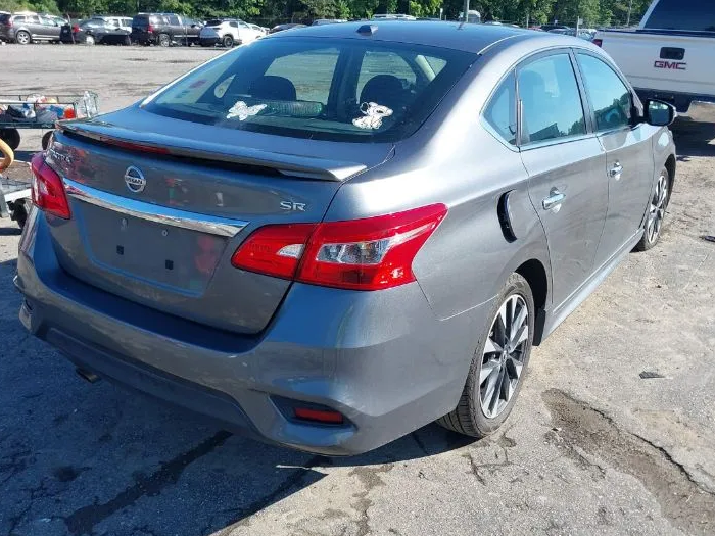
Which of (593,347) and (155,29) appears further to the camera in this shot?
(155,29)

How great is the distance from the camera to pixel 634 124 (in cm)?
450

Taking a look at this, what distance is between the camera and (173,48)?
39.8 meters

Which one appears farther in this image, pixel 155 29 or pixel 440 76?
pixel 155 29

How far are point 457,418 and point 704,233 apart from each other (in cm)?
458

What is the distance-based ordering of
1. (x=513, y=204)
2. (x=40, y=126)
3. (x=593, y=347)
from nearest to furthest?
(x=513, y=204), (x=593, y=347), (x=40, y=126)

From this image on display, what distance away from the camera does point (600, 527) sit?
275 cm

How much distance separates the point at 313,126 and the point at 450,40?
3.01 feet

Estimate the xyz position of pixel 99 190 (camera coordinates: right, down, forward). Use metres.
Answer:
(-0.96, -0.29, 2.72)

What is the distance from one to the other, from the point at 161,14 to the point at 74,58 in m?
19.6

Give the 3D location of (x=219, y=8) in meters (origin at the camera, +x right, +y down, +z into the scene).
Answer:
(-14.87, -27.90, 77.68)

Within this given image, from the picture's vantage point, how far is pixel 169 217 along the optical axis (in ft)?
8.19

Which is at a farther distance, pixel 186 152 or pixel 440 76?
pixel 440 76

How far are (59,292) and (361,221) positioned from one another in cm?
133

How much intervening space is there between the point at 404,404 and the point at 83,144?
1585 millimetres

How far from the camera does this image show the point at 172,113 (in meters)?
3.12

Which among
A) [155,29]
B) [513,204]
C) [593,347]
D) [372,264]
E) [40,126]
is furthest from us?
[155,29]

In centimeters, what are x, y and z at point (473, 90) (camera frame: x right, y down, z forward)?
(47, -72, 292)

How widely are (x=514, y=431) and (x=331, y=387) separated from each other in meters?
1.36

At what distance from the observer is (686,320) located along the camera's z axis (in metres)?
4.68

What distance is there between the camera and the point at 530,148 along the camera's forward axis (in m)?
3.16

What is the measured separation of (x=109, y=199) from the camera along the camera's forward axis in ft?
8.76

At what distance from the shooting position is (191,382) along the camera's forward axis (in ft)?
8.37
